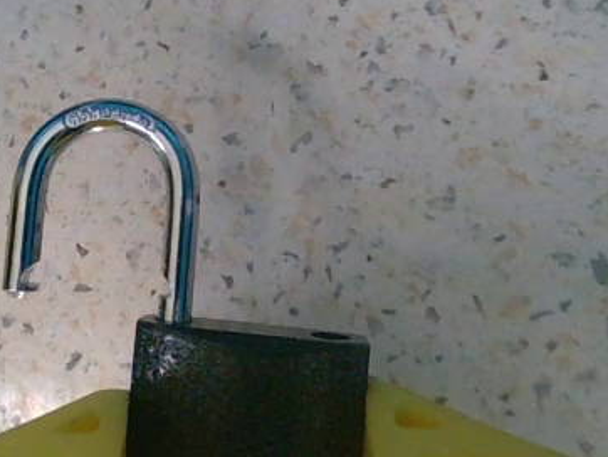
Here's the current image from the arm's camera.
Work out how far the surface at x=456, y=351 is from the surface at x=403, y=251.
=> I get 1.9 cm.
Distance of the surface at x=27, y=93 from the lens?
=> I'd say 13.2 cm.
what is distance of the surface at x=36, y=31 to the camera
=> Maybe 13.2 cm.
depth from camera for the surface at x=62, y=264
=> It's 12.9 cm away.
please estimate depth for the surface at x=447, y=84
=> Roughly 11.8 cm.
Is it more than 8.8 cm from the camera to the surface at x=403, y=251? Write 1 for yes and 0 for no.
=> 1
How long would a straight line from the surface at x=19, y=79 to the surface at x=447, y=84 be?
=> That's roughly 8.7 cm.
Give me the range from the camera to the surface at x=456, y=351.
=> Its depth is about 11.6 cm.
